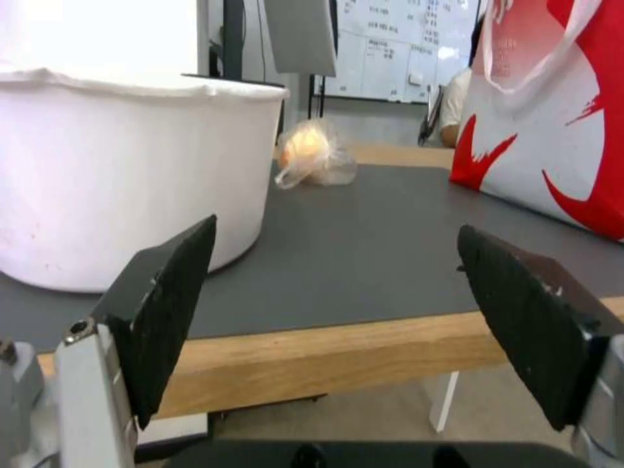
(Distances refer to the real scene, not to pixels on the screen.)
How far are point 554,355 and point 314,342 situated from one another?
113 mm

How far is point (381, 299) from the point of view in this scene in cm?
21.3

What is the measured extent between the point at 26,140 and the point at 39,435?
0.121 meters

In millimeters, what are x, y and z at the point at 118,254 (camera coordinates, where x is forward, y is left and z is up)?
(168, 103, -7)

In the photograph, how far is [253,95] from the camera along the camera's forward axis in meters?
0.182

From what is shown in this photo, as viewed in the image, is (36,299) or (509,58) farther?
(509,58)

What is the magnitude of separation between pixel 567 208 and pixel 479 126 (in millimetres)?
143

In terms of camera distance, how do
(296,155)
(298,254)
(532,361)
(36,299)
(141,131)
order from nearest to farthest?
(532,361)
(141,131)
(36,299)
(298,254)
(296,155)

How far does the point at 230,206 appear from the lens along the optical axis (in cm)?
20.0

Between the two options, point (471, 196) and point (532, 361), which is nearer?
point (532, 361)

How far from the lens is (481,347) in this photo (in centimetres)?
19.9

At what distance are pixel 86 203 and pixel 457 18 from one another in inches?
139.81

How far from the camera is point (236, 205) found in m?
0.205

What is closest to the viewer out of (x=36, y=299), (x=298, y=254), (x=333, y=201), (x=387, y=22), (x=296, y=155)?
(x=36, y=299)

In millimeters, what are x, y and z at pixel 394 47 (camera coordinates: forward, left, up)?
(2941, -775, 1326)

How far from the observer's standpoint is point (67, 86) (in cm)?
13.3

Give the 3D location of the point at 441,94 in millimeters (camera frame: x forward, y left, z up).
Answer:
(2203, -912, 748)

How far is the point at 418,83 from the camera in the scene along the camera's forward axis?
10.191 ft

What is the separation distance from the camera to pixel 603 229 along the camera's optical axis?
0.346m

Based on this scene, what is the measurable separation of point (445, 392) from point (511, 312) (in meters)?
1.234

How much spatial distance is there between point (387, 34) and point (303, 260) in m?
3.076

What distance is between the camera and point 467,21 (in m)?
3.012

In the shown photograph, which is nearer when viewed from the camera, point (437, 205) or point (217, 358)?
point (217, 358)
